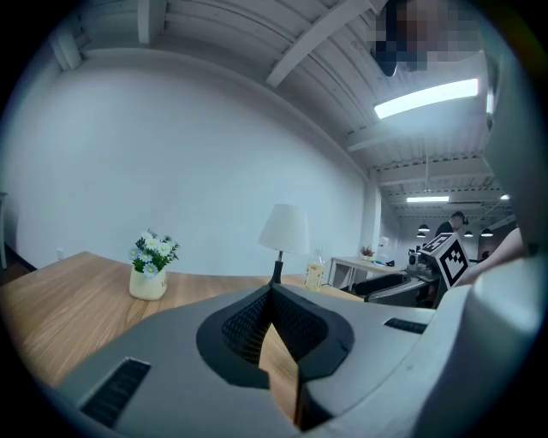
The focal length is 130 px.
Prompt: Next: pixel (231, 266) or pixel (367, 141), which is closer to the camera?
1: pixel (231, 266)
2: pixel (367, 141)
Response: 1

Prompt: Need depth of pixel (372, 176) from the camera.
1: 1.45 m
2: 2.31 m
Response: 2

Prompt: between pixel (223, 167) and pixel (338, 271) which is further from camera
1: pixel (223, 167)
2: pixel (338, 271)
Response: 2

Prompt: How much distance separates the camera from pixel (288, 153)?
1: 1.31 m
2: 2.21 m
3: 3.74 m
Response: 1

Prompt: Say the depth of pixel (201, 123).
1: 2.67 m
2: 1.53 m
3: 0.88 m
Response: 3

